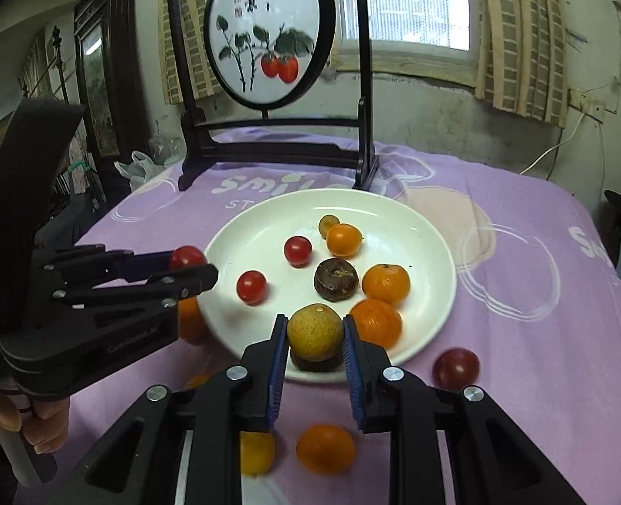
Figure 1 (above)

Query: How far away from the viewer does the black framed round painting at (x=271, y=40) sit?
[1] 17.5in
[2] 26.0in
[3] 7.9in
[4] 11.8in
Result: 4
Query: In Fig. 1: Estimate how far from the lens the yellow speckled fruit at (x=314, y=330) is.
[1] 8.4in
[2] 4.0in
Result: 2
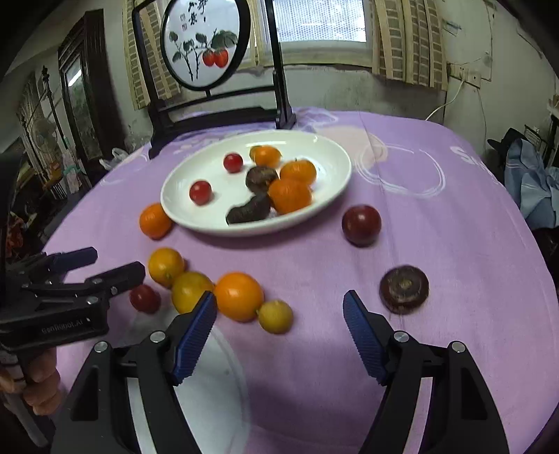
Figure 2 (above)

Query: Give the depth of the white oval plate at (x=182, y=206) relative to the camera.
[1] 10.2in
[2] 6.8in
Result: 1
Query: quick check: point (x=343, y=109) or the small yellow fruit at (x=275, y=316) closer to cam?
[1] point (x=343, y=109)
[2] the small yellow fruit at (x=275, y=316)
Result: 2
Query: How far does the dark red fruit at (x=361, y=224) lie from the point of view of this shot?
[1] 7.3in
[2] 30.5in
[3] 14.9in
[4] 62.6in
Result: 1
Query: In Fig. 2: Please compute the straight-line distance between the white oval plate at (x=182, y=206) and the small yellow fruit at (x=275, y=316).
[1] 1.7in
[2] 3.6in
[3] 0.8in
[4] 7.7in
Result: 4
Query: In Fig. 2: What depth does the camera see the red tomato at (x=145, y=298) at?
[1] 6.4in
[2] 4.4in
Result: 1
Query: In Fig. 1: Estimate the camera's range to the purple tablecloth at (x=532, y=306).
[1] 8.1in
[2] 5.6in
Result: 1
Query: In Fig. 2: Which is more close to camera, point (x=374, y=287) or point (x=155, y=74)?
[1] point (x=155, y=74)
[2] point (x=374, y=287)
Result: 2
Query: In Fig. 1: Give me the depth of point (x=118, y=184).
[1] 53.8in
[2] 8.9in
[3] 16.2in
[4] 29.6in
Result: 1
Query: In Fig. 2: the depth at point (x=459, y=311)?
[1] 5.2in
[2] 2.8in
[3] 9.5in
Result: 1
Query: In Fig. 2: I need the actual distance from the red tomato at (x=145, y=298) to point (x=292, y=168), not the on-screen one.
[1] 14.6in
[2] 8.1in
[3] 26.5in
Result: 2
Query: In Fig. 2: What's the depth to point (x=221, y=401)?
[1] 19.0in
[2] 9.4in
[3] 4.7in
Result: 3
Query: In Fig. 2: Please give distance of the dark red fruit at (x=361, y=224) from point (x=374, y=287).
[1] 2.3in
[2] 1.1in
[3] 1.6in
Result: 1
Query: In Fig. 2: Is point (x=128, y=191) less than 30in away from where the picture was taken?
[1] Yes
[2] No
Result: 1
